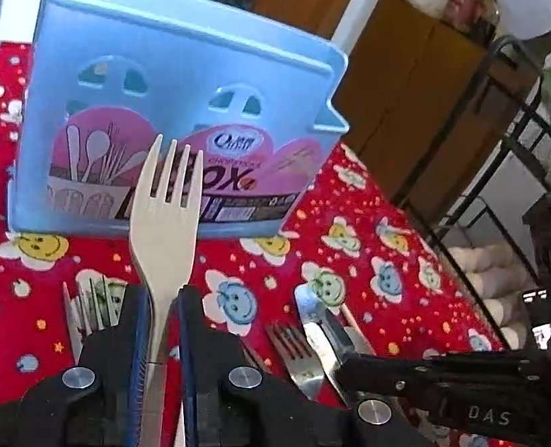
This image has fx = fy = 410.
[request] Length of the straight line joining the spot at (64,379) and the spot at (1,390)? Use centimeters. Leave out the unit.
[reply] 9.9
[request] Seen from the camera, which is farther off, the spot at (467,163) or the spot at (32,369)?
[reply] spot at (467,163)
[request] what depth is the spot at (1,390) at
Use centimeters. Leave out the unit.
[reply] 13.5
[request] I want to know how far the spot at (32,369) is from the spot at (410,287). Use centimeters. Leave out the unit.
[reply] 29.3
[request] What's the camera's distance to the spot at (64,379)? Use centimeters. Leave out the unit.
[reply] 7.4
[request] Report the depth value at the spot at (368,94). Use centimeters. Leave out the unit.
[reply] 122.0
